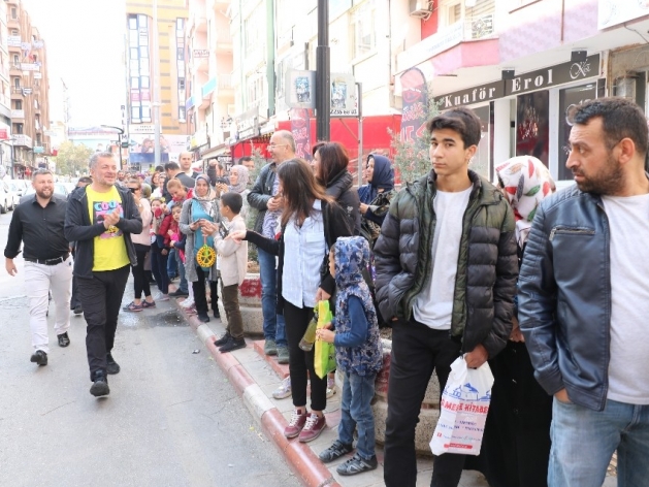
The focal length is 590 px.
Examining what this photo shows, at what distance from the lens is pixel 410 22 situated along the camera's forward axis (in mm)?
16148

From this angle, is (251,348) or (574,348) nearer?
(574,348)

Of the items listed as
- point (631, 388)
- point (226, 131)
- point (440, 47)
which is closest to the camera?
point (631, 388)

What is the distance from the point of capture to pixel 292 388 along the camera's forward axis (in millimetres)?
4237

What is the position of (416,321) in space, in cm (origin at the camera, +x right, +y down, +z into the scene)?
(46, 39, 293)

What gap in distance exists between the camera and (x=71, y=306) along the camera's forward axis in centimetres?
897

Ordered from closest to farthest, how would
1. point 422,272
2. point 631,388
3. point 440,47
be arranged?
point 631,388
point 422,272
point 440,47

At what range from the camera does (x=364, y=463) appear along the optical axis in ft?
12.1

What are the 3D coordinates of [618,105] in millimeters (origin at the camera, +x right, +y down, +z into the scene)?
(1044, -489, 2068)

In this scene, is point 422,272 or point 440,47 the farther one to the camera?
point 440,47

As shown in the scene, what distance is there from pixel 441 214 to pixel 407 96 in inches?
230

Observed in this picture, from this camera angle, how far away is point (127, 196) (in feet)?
18.9

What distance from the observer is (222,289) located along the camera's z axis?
6465 millimetres

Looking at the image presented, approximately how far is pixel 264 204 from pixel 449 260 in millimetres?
3032

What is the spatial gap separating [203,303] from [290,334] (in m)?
3.97

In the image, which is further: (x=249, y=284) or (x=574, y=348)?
(x=249, y=284)

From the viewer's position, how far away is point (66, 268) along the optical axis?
660 centimetres

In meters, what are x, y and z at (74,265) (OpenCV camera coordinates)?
(-2.33, 0.21, 5.50)

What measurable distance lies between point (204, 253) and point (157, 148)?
20.9 metres

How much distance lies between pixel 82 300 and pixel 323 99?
3.27 m

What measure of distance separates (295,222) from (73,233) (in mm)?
2418

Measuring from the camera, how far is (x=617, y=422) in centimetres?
207

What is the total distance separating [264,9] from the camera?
2719cm
